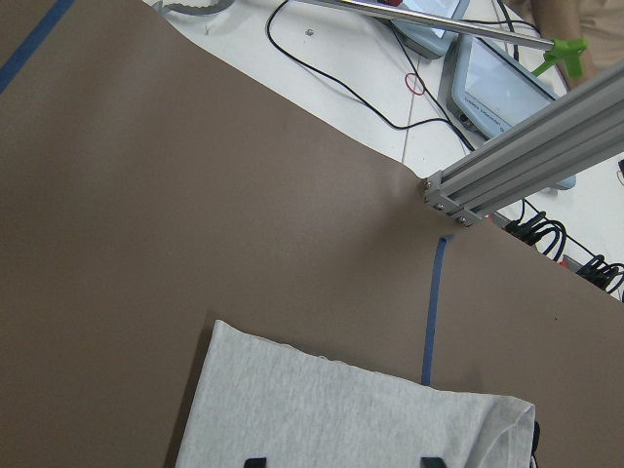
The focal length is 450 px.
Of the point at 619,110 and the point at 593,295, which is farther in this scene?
the point at 593,295

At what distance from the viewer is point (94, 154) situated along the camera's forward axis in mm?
327

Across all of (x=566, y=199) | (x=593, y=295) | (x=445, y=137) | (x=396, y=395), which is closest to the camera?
(x=396, y=395)

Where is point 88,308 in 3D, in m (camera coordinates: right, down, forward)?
(-0.144, 0.046, 0.291)

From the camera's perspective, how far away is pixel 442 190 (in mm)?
459

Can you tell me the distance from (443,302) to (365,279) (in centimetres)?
9.3

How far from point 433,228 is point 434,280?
0.190 ft

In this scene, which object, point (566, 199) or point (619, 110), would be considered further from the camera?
point (566, 199)

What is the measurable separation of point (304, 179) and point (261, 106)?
79 millimetres

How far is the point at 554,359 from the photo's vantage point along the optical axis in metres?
0.503

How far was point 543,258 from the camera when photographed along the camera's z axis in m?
0.558

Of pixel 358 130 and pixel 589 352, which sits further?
pixel 358 130

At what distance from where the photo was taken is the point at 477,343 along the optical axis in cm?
45.2

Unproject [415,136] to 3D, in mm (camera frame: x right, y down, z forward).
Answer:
(156, -151, 687)

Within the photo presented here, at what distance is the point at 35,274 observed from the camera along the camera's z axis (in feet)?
0.927

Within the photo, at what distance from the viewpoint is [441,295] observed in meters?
0.450

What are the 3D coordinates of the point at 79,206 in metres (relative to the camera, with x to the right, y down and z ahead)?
(-0.159, -0.021, 0.310)

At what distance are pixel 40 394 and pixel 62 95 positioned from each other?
208mm

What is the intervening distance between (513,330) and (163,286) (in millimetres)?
366

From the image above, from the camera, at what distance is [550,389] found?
482mm

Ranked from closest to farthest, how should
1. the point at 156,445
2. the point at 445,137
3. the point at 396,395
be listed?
1. the point at 156,445
2. the point at 396,395
3. the point at 445,137

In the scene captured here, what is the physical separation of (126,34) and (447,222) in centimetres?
35.4

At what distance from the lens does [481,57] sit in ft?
2.642
